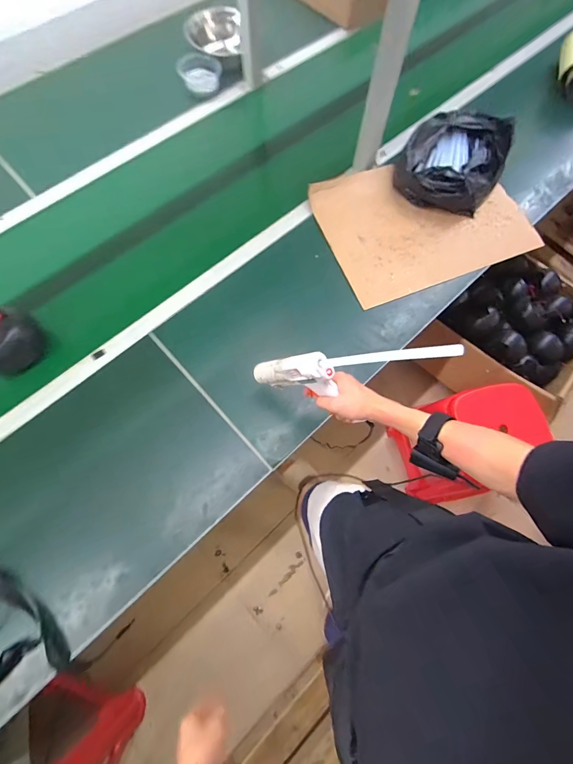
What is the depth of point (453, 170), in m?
0.872
